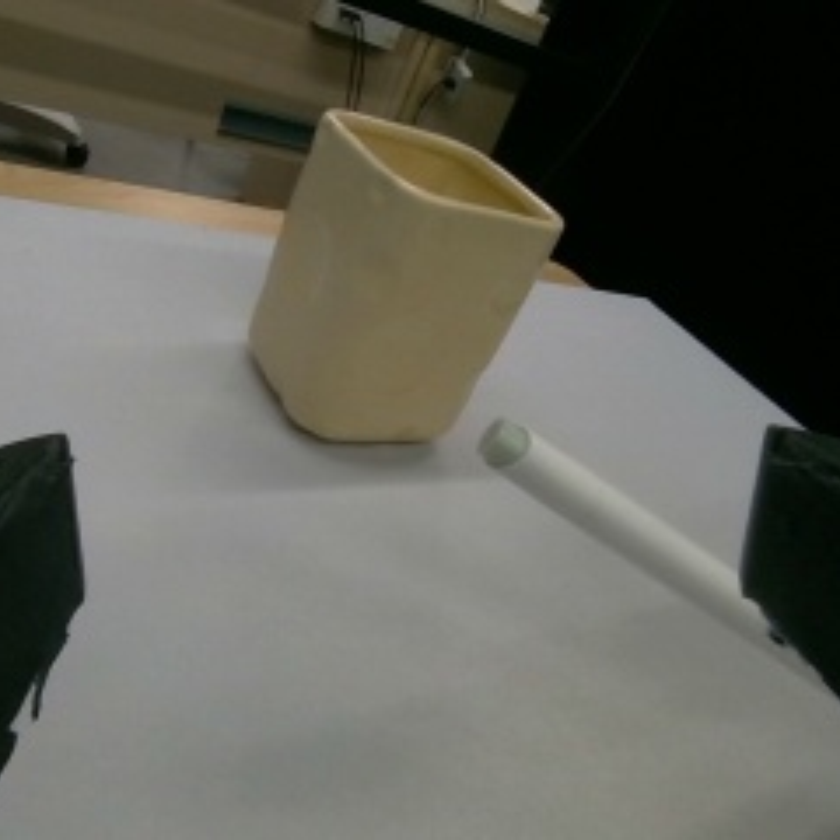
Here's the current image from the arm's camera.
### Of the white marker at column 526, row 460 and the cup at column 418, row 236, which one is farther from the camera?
The cup

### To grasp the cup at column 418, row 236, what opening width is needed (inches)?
Around 4 inches

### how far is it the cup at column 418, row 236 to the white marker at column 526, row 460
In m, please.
Around 0.10 meters

